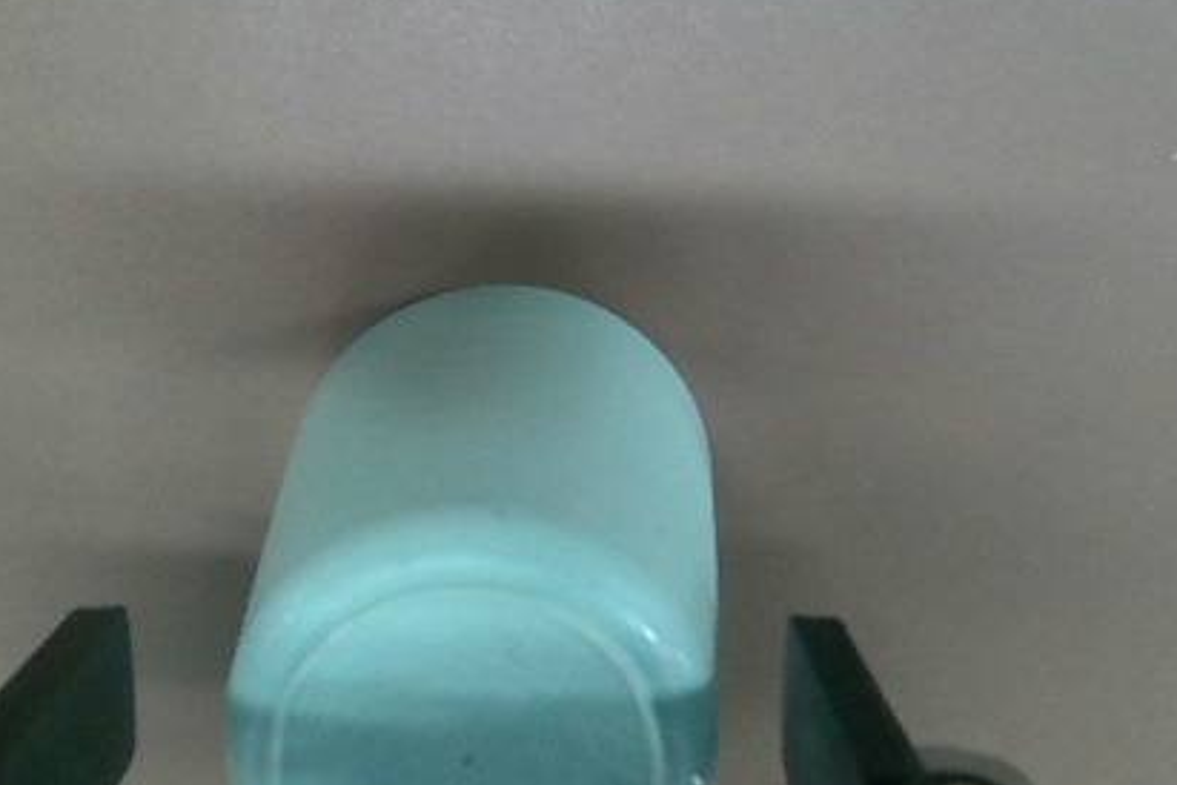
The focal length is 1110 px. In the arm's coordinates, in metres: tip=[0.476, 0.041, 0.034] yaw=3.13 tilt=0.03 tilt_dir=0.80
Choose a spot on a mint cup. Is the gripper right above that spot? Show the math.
Mint cup: pixel (473, 706)
Spot straight below the gripper: (469, 642)
Error right in the image ≈ 0.005 m
Error up in the image ≈ 0.017 m, ignoring height (the point only appears below the landing spot because of the viewpoint)
Image right, in the arm's axes = (cos(yaw), sin(yaw)) = (cos(3.13), sin(3.13)) = (-1.000, 0.012)
Image up, in the arm's axes = (-sin(yaw), cos(yaw)) = (-0.012, -1.000)
Move = error right × image right + error up × image up = 0.005 × (-1.000, 0.012) + 0.017 × (-0.012, -1.000) = (-0.005, -0.017) m
Target = tip + move = (0.476, 0.041) + (-0.005, -0.017) = (0.471, 0.024) m
Distance to move = √((-0.005)² + (-0.017)²) = 0.018 m
Lined up (within 0.02 m)? 0.018 < 0.02, so yes
